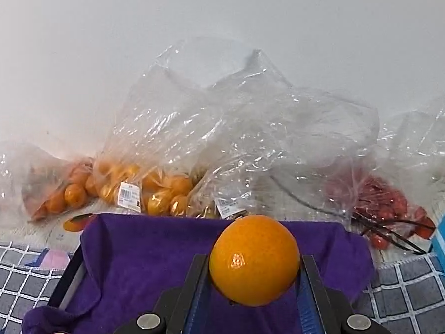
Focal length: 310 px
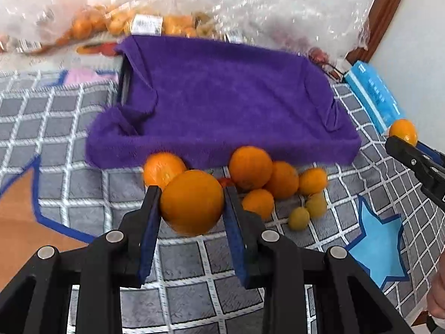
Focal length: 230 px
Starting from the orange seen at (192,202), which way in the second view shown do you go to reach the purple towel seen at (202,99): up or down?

Up

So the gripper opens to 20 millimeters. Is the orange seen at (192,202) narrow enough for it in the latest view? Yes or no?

No

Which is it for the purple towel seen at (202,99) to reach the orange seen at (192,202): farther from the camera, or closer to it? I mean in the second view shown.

Closer

